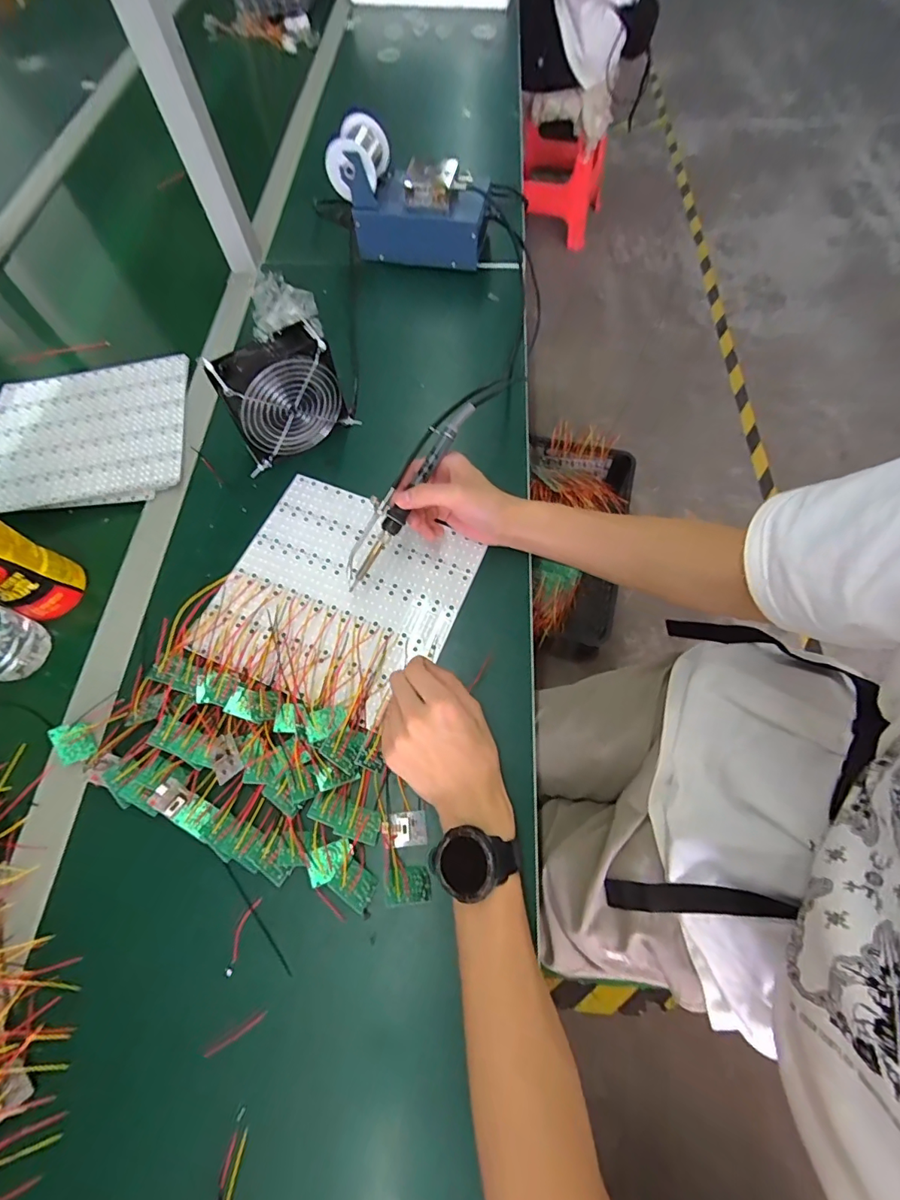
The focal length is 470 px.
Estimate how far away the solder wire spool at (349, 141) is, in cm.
62.3
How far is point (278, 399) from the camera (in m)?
0.489
